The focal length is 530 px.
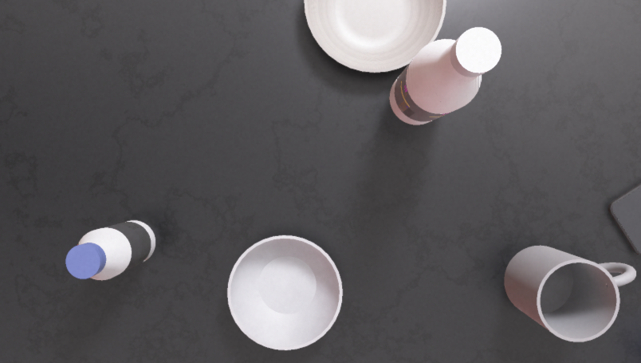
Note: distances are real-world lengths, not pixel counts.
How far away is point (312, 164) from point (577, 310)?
0.318 metres

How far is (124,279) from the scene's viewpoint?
23.04 inches

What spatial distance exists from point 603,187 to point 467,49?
329 millimetres

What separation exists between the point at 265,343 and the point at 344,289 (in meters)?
0.103

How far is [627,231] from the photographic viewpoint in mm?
573

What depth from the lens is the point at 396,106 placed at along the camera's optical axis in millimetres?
547

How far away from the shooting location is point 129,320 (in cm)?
58.6

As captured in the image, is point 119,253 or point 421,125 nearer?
point 119,253

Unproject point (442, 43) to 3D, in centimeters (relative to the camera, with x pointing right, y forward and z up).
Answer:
(9.7, 42.2, 11.1)

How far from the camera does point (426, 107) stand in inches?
17.63

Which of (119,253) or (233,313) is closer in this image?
(119,253)

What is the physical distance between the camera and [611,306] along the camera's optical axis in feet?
1.640

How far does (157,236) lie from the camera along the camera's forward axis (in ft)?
1.916

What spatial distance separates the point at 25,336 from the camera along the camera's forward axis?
1.927ft

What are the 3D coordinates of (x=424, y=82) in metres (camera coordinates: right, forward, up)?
(0.084, 0.423, 0.079)

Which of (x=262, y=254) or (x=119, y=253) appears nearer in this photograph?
(x=119, y=253)

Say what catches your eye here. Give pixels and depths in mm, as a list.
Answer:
- bottle [444,76]: 393 mm
- mug [566,292]: 579 mm
- bowl [285,292]: 581 mm

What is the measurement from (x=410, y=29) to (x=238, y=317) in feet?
1.169
